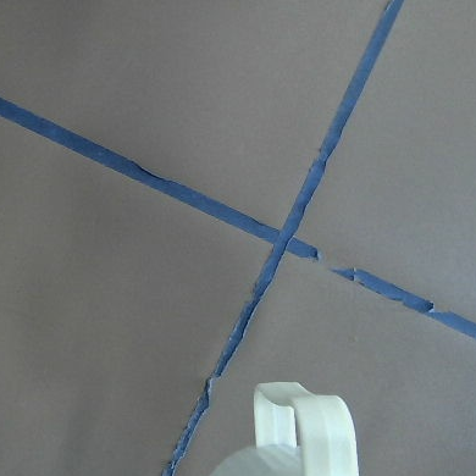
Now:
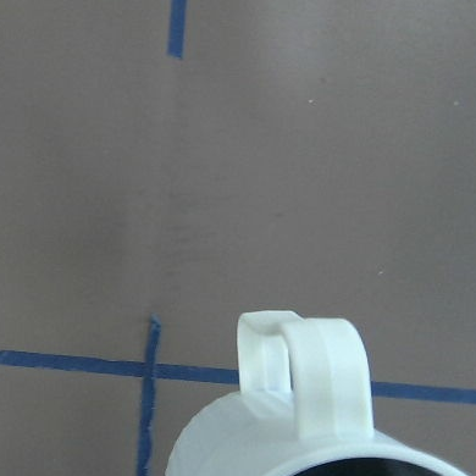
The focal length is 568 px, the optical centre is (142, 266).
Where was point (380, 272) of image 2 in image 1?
out of view
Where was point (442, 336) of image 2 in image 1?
[19, 41]
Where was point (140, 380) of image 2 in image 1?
out of view
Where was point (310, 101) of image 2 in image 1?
out of view
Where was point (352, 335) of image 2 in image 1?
moved
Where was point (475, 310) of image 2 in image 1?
[63, 27]
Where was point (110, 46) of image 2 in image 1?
out of view
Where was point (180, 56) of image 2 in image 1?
out of view
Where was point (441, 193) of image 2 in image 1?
out of view
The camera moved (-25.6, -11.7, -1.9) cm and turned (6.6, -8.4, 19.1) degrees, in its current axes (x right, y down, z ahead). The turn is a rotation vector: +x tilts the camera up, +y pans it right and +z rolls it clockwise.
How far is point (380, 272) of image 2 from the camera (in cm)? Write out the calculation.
Same point in image 1: out of view, so can't triangulate
Depth by eye ≈ 37.5 cm
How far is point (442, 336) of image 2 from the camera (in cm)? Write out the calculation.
Same point in image 1: (19, 41)
Lens distortion: small
Corrected for the turn = (19, 41) rotated by (-6.6, 8.4, -19.1) degrees = (53, 153)
Shift in x = 53 − 442 = -389 px
Pixels from centre = 53 − 142 = -89 px
Depth = (focal length × move right − pixels from centre × move ahead) ÷ shift = (568 × (-25.6) − (-89) × (-1.9)) ÷ (-389) = (-14540.8 − 169.1) ÷ (-389) = -14709.9 ÷ (-389) = 37.8 cm
